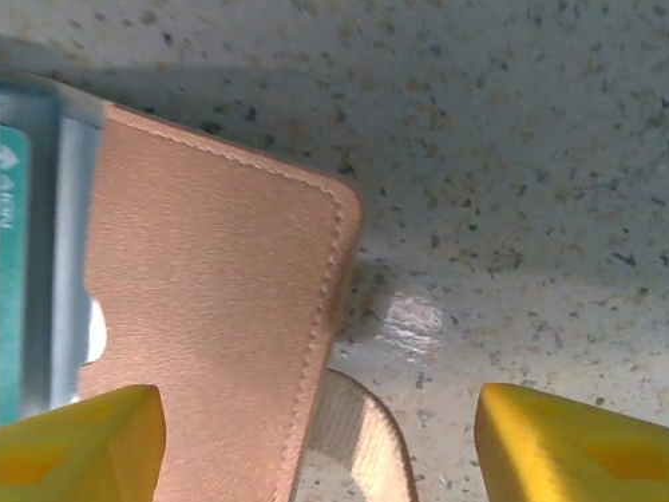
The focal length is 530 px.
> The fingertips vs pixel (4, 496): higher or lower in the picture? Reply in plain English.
In the picture, the fingertips appear higher than pixel (4, 496).
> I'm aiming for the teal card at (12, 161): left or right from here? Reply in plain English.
With respect to the fingers, the teal card at (12, 161) is located on the left.
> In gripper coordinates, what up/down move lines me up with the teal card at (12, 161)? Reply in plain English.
The up/down move of the end effector in its own frame that lines it up with the teal card at (12, 161) is 33 mm up.
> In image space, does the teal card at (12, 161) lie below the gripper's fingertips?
No.
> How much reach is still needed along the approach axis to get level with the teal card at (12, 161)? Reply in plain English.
The teal card at (12, 161) lies ahead of the gripper tips, along the gripper axis, by 37 mm.
